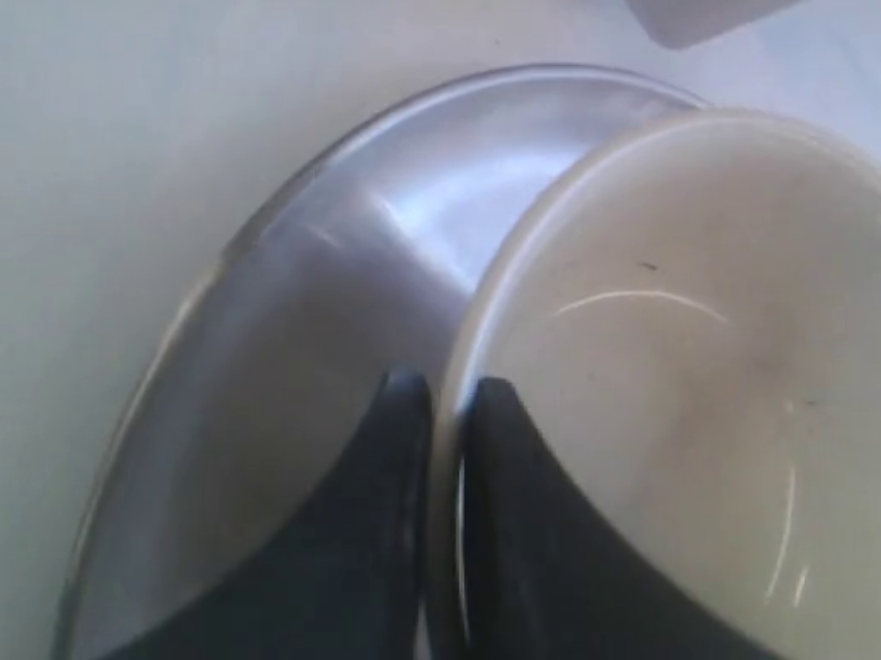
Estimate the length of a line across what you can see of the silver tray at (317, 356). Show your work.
Physical span ≈ 16.2 cm
Edge pixels: (70, 570), (574, 66)
Span in the image = √((574 − 70)² + (570 − 66)²) = 713 px
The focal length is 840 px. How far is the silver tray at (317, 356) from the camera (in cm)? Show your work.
Depth = focal length × physical span / span in the image = 840 × 16.2 / 713 = 19.1 cm
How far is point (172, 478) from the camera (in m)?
0.159
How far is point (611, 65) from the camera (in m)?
0.255
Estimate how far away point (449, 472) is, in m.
0.097
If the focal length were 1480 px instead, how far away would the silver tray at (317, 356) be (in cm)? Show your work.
Depth = focal length × physical span / span in the image = 1480 × 16.2 / 713 = 33.6 cm
